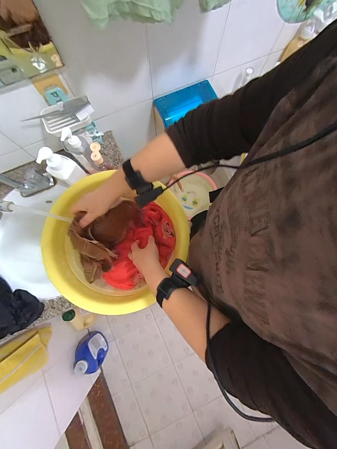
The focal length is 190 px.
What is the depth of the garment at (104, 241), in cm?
51.0
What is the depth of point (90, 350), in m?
1.068
